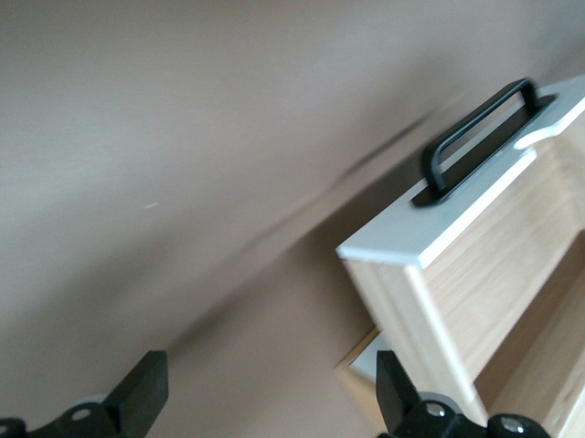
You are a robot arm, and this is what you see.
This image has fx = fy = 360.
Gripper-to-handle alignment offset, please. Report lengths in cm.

22.8 cm right / 15.7 cm up

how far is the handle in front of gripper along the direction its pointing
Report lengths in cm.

About 17.2 cm

